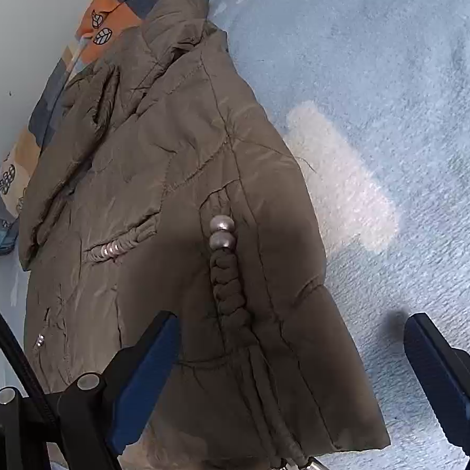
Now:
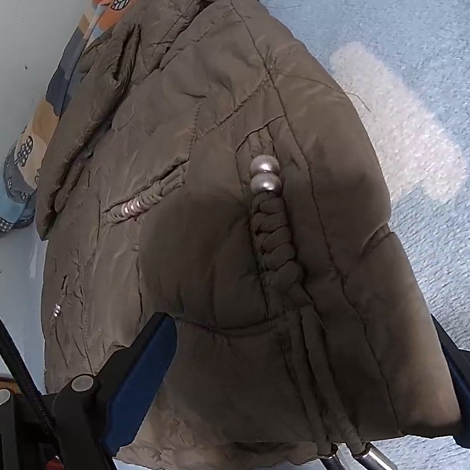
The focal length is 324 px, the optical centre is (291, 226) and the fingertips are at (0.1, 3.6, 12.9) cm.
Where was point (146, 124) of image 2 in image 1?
[123, 171]
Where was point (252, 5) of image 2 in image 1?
[219, 61]
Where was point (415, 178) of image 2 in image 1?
[354, 232]
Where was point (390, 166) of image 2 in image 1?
[332, 221]
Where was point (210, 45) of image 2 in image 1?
[180, 101]
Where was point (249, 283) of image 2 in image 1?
[209, 324]
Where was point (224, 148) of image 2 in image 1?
[190, 203]
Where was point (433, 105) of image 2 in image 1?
[372, 164]
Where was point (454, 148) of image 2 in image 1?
[389, 204]
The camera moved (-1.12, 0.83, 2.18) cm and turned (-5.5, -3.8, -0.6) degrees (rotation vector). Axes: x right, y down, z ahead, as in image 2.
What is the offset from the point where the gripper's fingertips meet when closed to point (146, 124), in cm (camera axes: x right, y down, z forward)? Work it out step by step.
In image 1: (123, 171)
Lens distortion: too large to triangulate
Estimated depth ≈ 22.3 cm
Right of the camera ≈ -11.1 cm
Down from the camera ≈ -7.8 cm
From the fingertips = (right, down, depth) - fingertips = (-11.1, -7.8, 22.3) - (0.1, 3.6, 12.9) = (-11.2, -11.4, 9.4) cm
Between the fingers? no
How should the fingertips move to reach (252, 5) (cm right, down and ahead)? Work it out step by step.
In image 1: (219, 61)
Lens distortion: too large to triangulate
Estimated depth ≈ 18.1 cm
Right of the camera ≈ -2.7 cm
Down from the camera ≈ -15.0 cm
From the fingertips = (right, down, depth) - fingertips = (-2.7, -15.0, 18.1) - (0.1, 3.6, 12.9) = (-2.8, -18.6, 5.2) cm
Between the fingers? no
